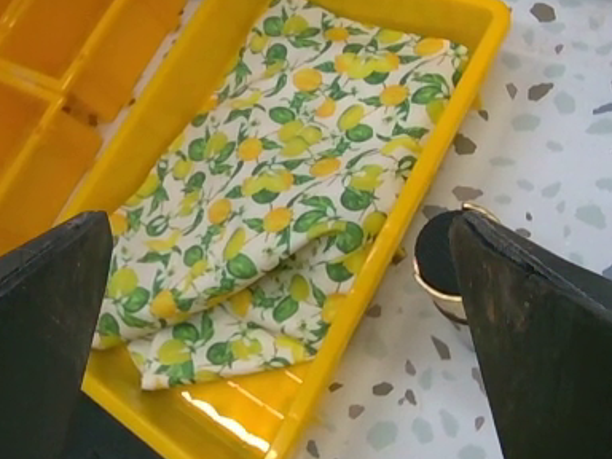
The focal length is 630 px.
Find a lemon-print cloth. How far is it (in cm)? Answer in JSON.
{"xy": [251, 223], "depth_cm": 43.3}
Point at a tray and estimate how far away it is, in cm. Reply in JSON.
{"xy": [230, 434], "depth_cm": 43.0}
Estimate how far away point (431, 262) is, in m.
0.267
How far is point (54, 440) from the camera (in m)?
0.115
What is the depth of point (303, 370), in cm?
43.4
